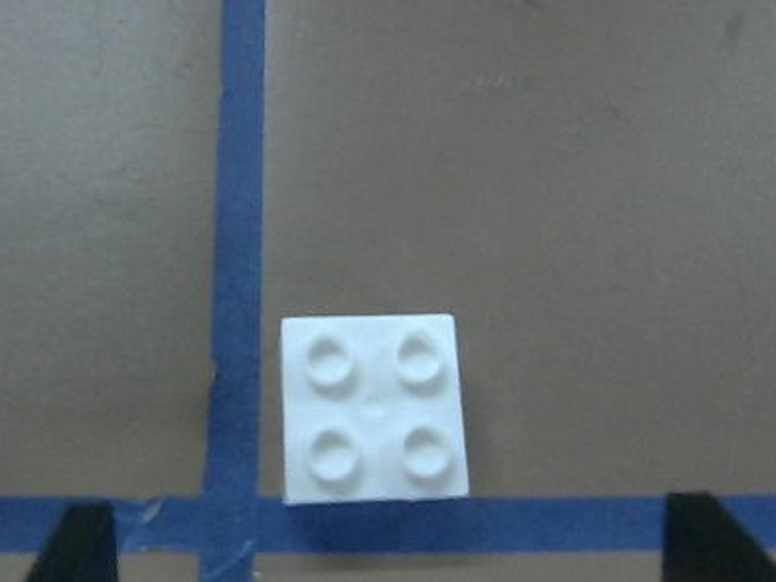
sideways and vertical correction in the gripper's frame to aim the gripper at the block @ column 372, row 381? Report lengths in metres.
It's 0.002 metres left and 0.024 metres up in the gripper's frame.
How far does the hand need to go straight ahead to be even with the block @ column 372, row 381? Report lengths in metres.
0.006 metres from the fingertips.
